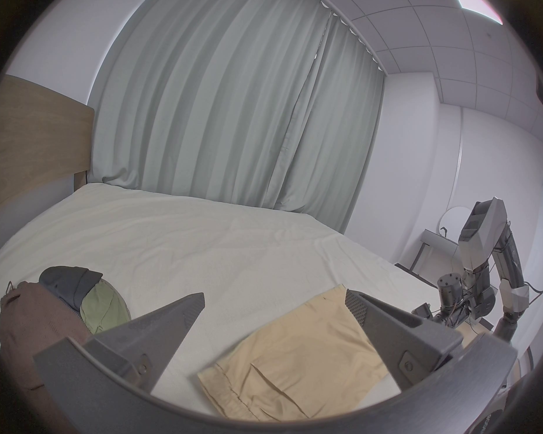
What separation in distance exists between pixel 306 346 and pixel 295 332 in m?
0.040

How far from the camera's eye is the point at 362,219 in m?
1.910

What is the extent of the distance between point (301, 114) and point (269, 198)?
0.789 meters

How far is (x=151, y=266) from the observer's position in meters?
0.314

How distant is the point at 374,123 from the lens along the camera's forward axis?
1.648 metres

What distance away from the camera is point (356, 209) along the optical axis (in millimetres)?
1980

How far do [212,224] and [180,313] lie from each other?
66.8 centimetres

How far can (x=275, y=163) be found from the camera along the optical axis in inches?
49.46

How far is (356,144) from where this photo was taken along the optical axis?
162.4 centimetres

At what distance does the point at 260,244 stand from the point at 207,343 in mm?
465

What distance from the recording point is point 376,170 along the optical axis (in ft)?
5.746

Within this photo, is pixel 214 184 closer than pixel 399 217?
Yes

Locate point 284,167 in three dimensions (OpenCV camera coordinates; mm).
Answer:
(117, -437, 1289)

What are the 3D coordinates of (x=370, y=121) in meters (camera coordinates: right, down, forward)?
(1.315, -1.277, 1.600)

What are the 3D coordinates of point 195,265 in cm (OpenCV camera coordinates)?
(-21.4, 13.5, 38.7)

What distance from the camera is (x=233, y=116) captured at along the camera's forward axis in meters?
0.951

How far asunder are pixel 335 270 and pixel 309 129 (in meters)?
1.239

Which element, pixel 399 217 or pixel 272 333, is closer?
pixel 272 333

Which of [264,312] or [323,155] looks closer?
[264,312]

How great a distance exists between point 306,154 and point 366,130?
1.088 m

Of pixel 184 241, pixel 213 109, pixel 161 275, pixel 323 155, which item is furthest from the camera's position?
pixel 323 155

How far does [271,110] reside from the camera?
1069 millimetres

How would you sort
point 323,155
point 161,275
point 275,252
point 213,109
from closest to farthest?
1. point 161,275
2. point 275,252
3. point 213,109
4. point 323,155
